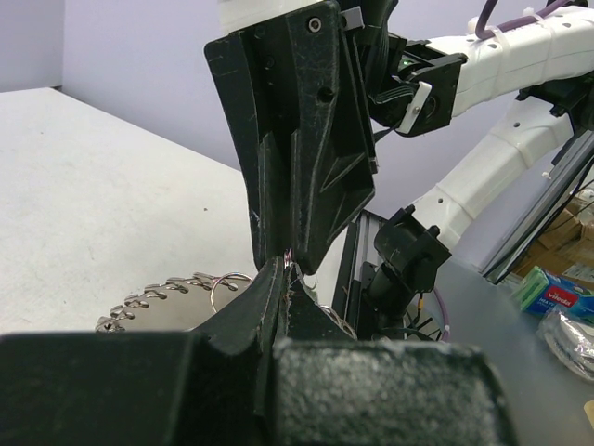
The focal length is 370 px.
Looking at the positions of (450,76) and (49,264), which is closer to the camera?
(450,76)

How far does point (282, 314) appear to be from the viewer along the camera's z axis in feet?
0.30

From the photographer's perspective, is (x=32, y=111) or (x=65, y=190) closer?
(x=65, y=190)

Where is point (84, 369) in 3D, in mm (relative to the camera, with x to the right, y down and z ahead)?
(-18, 12, 31)

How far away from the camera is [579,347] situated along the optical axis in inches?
21.93

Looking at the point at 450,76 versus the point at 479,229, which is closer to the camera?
the point at 450,76

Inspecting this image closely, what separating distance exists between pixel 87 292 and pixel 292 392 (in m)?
0.42

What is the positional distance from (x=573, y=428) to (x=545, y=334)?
18.5cm

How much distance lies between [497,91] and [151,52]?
2.215ft

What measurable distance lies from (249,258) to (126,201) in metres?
0.20

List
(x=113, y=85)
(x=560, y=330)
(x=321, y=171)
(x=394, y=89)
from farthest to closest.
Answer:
(x=113, y=85)
(x=560, y=330)
(x=394, y=89)
(x=321, y=171)

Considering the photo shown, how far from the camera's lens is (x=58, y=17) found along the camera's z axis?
2.414ft

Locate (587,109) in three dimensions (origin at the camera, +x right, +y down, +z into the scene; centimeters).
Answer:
(31.5, -12.7, 38.9)

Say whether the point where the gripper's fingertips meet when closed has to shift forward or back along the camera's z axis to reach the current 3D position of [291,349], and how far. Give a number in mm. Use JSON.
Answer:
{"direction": "back", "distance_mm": 116}

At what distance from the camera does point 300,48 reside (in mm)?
164

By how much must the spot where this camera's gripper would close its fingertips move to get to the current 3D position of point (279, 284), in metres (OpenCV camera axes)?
(0.000, 0.001, -0.037)

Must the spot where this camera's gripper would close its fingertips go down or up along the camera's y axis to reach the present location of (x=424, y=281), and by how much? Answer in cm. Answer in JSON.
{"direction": "down", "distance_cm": 5.0}

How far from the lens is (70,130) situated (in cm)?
64.9

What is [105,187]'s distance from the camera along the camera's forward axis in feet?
1.79

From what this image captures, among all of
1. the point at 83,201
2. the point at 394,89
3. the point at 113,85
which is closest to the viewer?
the point at 394,89

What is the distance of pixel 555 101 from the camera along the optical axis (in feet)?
1.31

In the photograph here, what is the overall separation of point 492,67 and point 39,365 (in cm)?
37.8

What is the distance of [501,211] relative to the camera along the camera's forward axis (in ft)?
2.35

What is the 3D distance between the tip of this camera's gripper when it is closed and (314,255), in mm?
20

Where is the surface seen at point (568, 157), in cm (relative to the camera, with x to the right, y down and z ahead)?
(47.5, -12.1, 62.6)

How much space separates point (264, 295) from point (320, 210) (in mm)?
74

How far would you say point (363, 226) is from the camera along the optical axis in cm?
75.5
